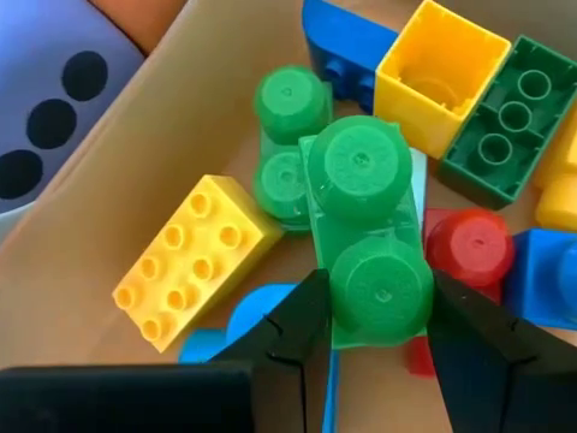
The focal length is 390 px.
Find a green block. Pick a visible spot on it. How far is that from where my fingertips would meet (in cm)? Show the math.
Where the fingertips would meet: at (376, 286), depth ~ 10.9 cm
Green block: at (493, 155), depth ~ 15.2 cm
Forward = object depth - fingertip depth = 15.2 - 10.9 = 4.3 cm
Right of the fingertips ~ 5.0 cm
Down from the fingertips ~ -4.4 cm
Total distance = sqrt(forward**2 + right**2 + down**2) = sqrt(4.3**2 + 5.0**2 + (-4.4)**2) = 7.9 cm
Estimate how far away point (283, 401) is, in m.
0.048
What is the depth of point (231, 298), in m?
0.164
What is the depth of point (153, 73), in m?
0.119
